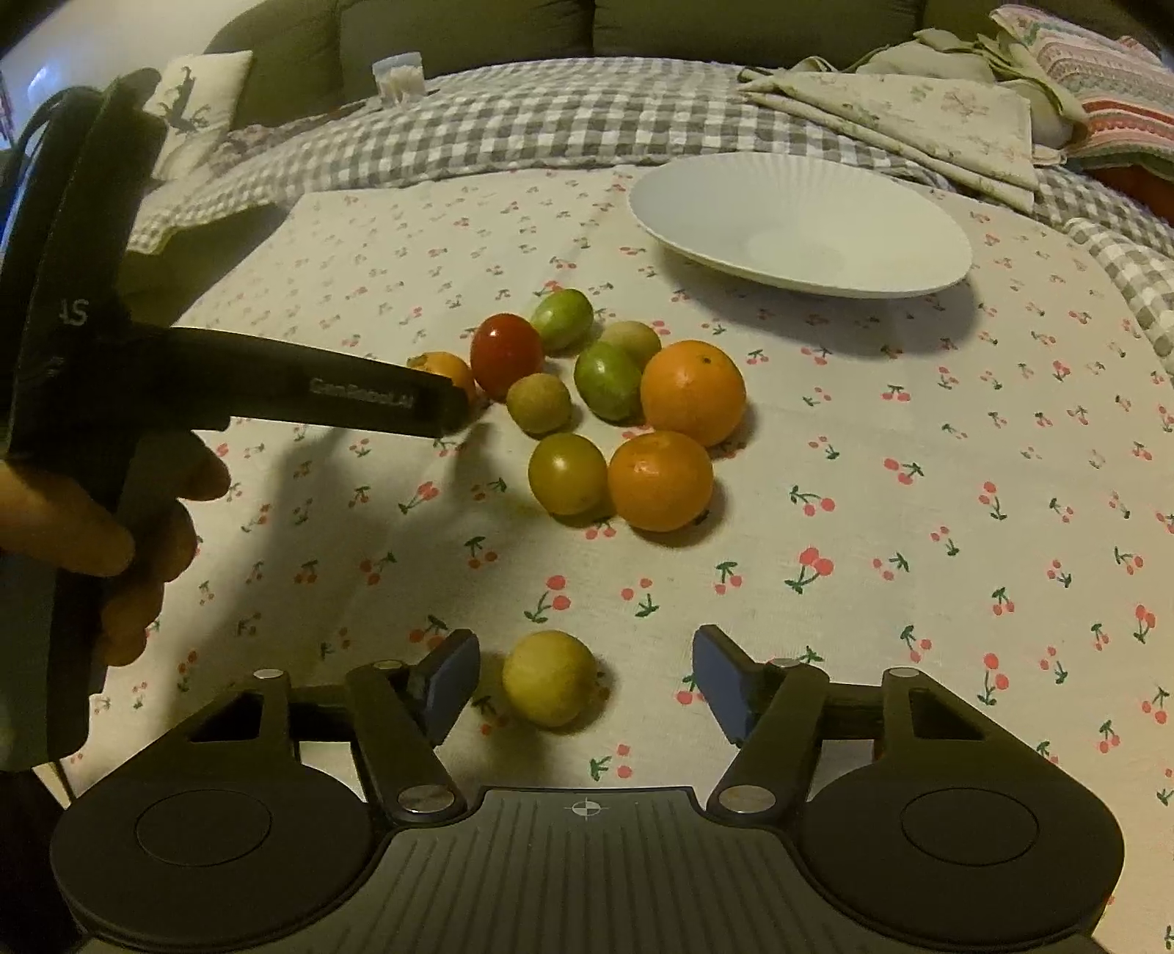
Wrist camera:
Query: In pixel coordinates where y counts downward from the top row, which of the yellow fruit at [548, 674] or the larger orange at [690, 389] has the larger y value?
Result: the yellow fruit
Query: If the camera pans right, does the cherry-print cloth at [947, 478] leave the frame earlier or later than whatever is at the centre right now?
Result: later
